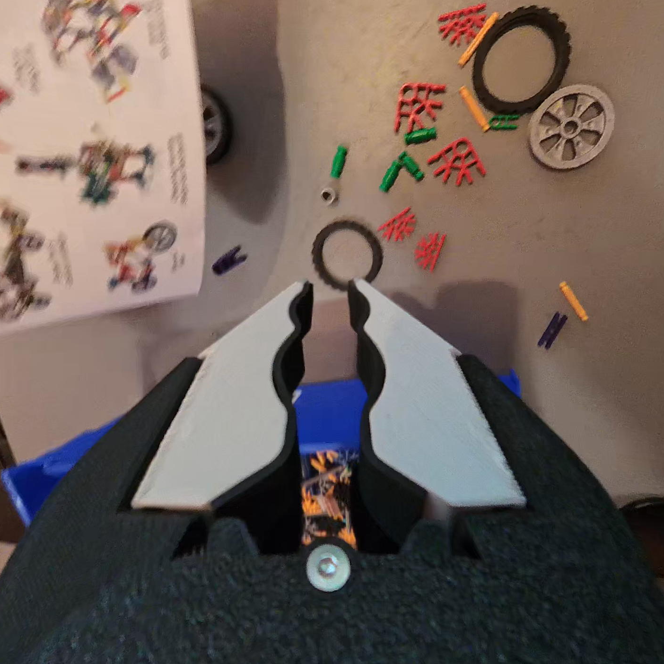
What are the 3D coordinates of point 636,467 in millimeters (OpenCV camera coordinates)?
(195, 86, 243)

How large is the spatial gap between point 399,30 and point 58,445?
426 millimetres

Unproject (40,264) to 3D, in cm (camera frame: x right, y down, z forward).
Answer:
(-11.0, -2.6, 14.5)

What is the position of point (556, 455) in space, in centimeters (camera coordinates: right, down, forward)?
(4.2, 2.3, 7.1)

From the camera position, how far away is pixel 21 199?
0.134m

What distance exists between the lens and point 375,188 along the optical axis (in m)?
0.225

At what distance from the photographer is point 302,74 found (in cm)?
21.4

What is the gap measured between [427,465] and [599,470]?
249mm

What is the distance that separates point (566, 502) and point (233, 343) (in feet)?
0.258

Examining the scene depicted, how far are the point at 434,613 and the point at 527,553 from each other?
1.9 centimetres

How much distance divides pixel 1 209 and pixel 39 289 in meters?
0.031

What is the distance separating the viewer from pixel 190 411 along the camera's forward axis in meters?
0.081

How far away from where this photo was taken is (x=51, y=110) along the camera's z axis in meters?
0.131

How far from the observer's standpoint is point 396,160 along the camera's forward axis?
213mm

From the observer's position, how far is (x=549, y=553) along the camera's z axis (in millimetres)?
57

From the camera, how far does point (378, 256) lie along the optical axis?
23.1 cm

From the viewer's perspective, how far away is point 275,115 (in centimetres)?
22.4
